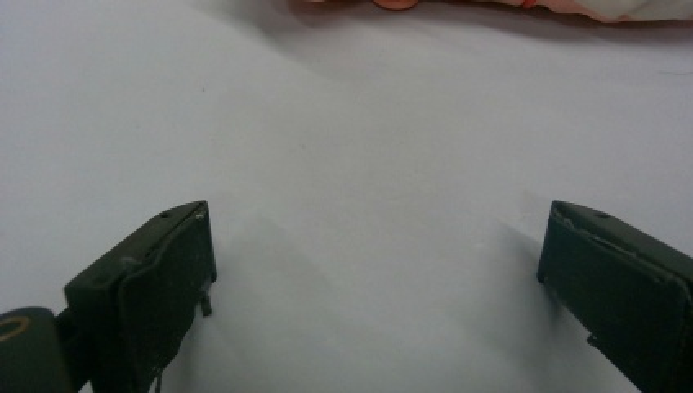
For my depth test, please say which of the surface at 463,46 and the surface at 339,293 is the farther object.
surface at 463,46
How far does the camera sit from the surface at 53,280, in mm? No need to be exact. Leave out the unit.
104
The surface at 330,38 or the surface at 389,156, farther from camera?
surface at 330,38
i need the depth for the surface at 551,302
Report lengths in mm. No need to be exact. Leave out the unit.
104
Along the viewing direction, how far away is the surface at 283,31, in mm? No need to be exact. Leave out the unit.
149
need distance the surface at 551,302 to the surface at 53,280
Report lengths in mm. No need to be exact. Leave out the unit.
147
